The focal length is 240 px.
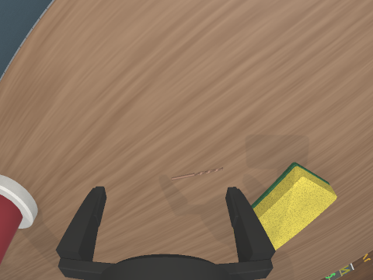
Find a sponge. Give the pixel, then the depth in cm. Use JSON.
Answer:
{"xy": [292, 203], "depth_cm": 24.0}

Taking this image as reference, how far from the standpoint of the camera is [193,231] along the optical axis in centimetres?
30.1

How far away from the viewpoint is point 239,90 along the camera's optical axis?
7.89 inches

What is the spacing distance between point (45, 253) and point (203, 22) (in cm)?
42.6

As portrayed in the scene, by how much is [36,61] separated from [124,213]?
0.20 metres

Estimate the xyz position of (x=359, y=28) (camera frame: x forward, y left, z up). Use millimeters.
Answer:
(168, -161, 100)

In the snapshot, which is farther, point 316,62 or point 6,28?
point 6,28

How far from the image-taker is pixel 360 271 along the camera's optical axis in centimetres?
41.8

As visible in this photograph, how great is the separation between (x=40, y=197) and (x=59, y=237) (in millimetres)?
88

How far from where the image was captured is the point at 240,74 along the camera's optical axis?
193 mm

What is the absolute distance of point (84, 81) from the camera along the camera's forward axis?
0.622 feet

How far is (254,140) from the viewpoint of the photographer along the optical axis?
8.98 inches

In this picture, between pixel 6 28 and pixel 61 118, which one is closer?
pixel 61 118

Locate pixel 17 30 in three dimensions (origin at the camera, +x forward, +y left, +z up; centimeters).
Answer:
(71.2, 64.4, 43.2)

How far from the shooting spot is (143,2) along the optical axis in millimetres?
159

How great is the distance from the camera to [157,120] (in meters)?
0.21

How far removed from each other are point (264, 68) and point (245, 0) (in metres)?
0.06
